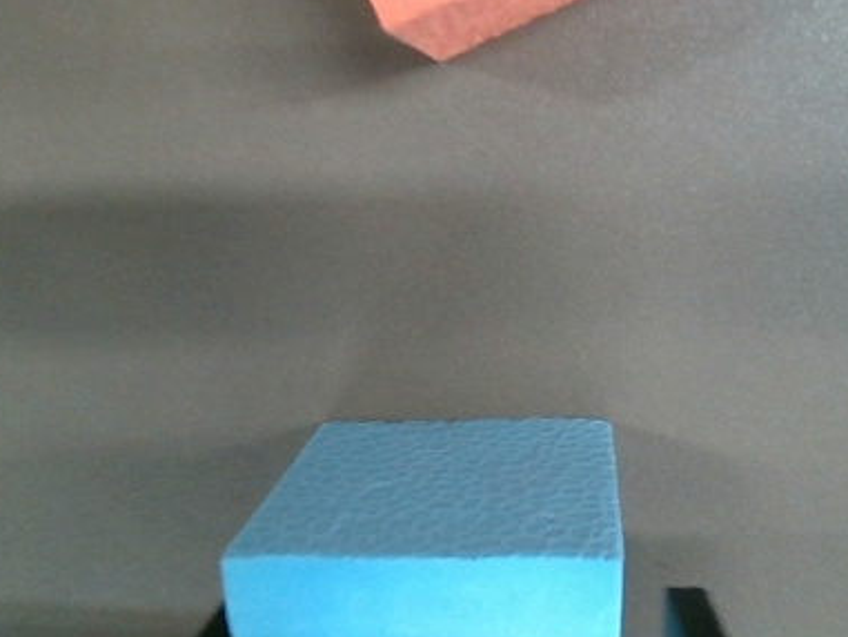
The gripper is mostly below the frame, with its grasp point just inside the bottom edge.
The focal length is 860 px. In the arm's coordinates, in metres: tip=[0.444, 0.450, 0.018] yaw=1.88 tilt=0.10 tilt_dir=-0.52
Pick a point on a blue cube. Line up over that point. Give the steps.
Blue cube: pixel (424, 624)
Where the gripper would land: (467, 620)
Gap right in the image ~ -0.001 m
Gap up in the image ~ 0.023 m
Image right, in the arm's axes = (cos(yaw), sin(yaw)) = (cos(1.88), sin(1.88)) = (-0.304, 0.953)
Image up, in the arm's axes = (-sin(yaw), cos(yaw)) = (-0.953, -0.304)
Move = gap right * image right + gap up * image up = -0.001 * (-0.304, 0.953) + 0.023 * (-0.953, -0.304) = (-0.022, -0.008) m
New position = tip + move = (0.444, 0.450) + (-0.022, -0.008) = (0.422, 0.442) m
Length of the move = sqrt((-0.022)**2 + (-0.008)**2) = 0.023 m
Lined up before moving (within 0.02 m)? 0.023 >= 0.02, so no
